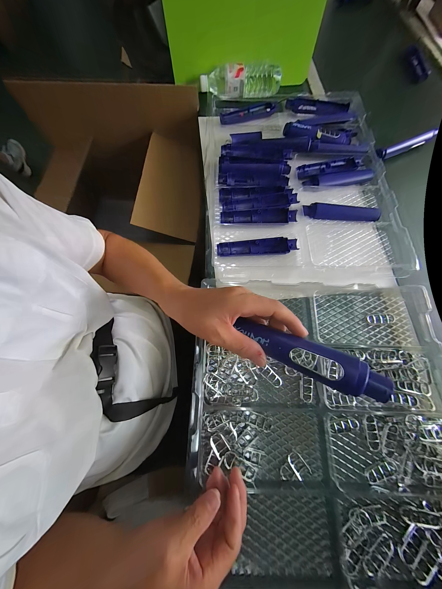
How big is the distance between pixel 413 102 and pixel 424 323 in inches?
28.68

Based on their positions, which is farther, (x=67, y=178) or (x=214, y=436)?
(x=67, y=178)

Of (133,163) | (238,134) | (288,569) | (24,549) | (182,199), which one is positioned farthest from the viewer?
(133,163)

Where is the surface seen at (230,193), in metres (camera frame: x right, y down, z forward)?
(0.024, -0.238, 0.455)

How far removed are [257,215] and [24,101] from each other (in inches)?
33.31

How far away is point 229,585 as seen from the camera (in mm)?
249

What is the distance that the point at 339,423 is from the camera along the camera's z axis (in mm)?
325

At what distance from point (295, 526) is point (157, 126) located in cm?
102.3

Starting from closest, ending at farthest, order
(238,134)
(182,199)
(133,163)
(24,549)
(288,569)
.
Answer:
1. (24,549)
2. (288,569)
3. (238,134)
4. (182,199)
5. (133,163)

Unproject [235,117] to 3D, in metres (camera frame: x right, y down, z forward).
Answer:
(0.041, -0.505, 0.552)

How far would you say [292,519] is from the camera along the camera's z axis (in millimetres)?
283

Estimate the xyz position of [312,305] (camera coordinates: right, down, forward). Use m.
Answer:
(0.182, 0.022, 0.385)

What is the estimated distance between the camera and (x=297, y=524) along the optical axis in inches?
11.09

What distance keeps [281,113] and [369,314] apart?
60.3 cm

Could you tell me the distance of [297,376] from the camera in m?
0.344

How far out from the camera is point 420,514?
0.284 metres

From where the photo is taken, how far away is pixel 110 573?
0.205 meters

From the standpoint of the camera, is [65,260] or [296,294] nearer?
[65,260]

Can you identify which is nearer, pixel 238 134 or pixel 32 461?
pixel 32 461

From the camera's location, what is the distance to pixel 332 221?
44.9 centimetres

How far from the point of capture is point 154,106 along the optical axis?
57.7 cm

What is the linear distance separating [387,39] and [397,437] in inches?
63.06

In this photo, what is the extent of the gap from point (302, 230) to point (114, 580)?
22.57 inches
